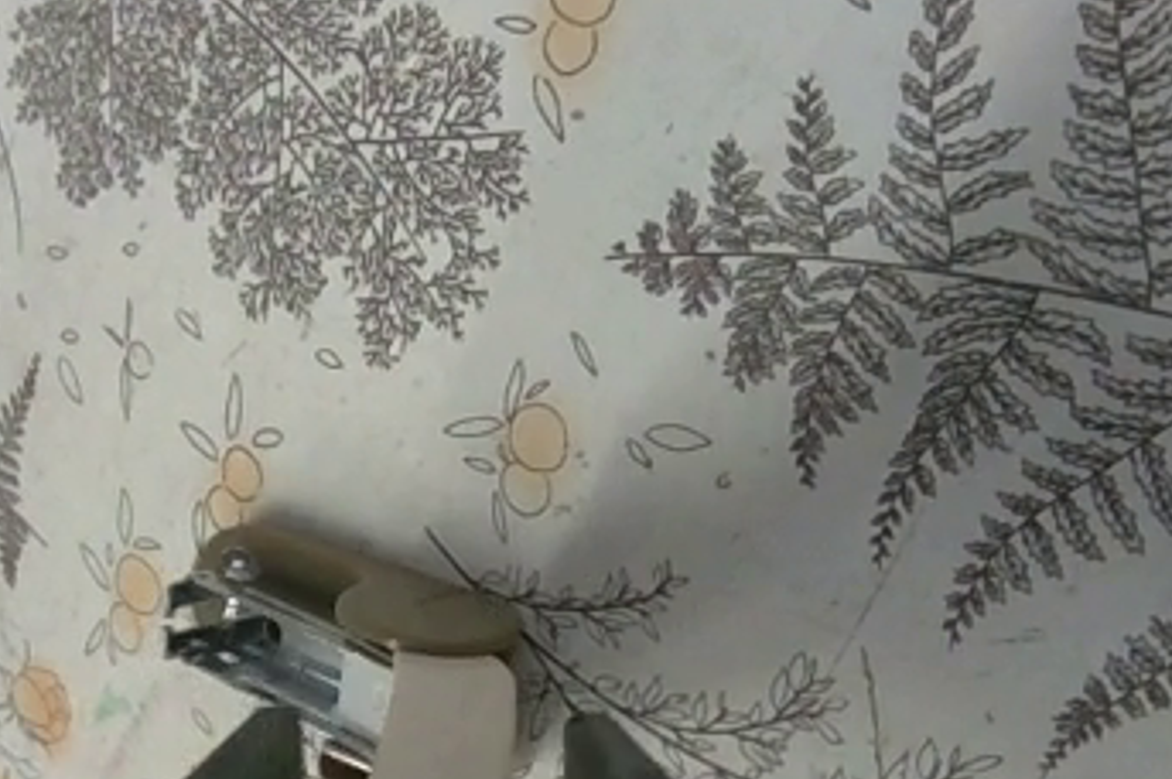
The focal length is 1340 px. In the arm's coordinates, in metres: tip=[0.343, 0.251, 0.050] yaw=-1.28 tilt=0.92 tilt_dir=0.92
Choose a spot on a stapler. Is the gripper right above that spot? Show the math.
Stapler: pixel (384, 657)
Where the gripper would land: (485, 719)
Error right in the picture ≈ -0.028 m
Error up in the picture ≈ 0.001 m
Picture right, in the arm's axes = (cos(yaw), sin(yaw)) = (cos(-1.28), sin(-1.28)) = (0.287, -0.958)
Picture up, in the arm's axes = (-sin(yaw), cos(yaw)) = (0.958, 0.287)
Move = error right * picture right + error up * picture up = -0.028 * (0.287, -0.958) + 0.001 * (0.958, 0.287) = (-0.007, 0.027) m
New position = tip + move = (0.343, 0.251) + (-0.007, 0.027) = (0.336, 0.278) m
Distance to move = sqrt((-0.007)^2 + 0.027^2) = 0.028 m
Lined up (within 0.02 m)? 0.028 >= 0.02, so no
